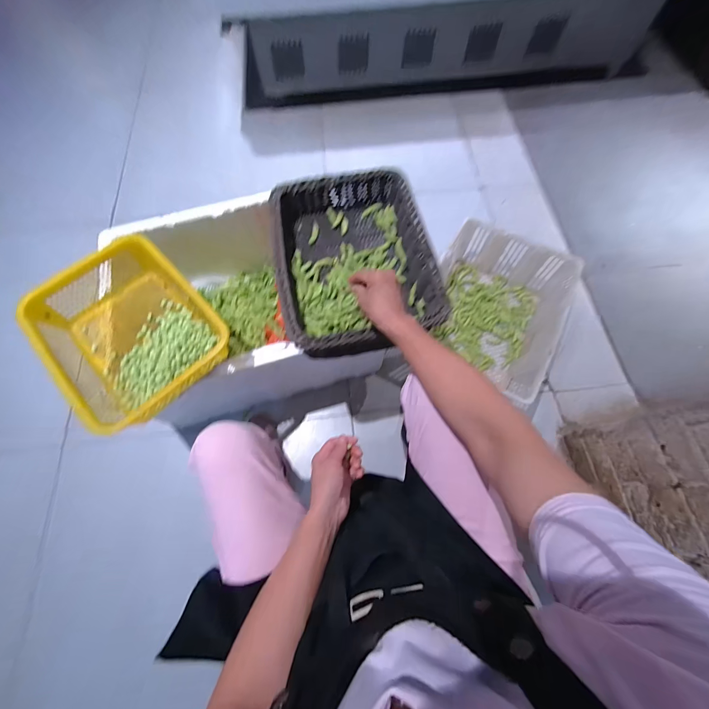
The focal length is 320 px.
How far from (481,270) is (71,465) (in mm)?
1331

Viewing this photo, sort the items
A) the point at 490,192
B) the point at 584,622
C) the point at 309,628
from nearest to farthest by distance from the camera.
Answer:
the point at 584,622 → the point at 309,628 → the point at 490,192

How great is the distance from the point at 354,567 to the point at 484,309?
0.850 m

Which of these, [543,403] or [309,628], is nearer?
[309,628]

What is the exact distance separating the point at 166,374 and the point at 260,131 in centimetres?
129.4

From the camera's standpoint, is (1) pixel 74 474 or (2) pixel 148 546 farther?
(2) pixel 148 546

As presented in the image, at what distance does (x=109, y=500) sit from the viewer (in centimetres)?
91.5

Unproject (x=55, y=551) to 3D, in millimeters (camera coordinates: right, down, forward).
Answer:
(-770, 506, 825)

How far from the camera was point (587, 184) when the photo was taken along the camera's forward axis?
1.416 m

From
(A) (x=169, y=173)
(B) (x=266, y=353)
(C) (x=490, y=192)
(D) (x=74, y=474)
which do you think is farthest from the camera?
(A) (x=169, y=173)

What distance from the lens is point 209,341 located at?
0.632 meters

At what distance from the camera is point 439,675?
232 millimetres

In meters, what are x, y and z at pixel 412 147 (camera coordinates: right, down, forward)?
(0.241, -0.857, 1.330)

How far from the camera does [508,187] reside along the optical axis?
1.155 meters

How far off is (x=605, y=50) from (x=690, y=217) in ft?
2.460

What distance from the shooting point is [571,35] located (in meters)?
1.230

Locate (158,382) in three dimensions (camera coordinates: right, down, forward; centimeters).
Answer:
(-36.3, 5.2, 59.4)

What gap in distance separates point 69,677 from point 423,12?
2.313 m

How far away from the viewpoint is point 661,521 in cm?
63.1

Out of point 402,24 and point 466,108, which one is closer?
point 402,24

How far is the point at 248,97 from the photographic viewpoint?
1.448 meters

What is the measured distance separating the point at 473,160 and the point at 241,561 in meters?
1.456

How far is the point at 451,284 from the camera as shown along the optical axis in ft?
3.472
